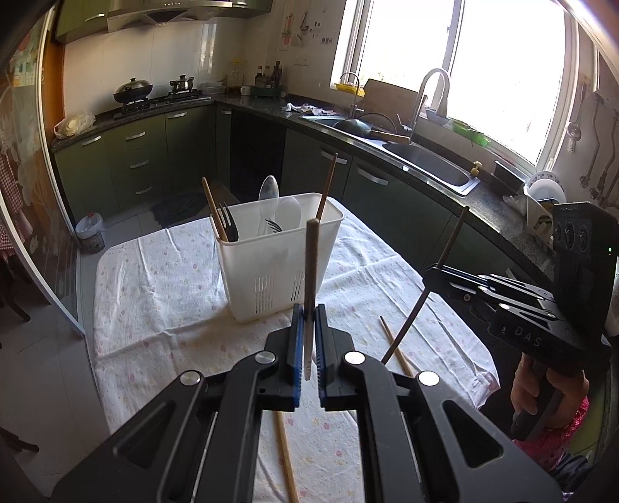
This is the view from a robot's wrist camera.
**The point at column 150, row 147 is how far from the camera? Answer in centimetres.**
Somewhere near 128.9 cm.

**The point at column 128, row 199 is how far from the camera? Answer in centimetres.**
Somewhere near 139.0 cm.

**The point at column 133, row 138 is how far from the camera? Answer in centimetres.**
Somewhere near 115.4 cm.

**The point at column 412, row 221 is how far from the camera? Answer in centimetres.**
Somewhere near 72.1 cm.

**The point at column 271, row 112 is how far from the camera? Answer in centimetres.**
Somewhere near 108.6 cm.

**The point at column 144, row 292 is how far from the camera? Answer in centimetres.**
Somewhere near 32.2 cm.

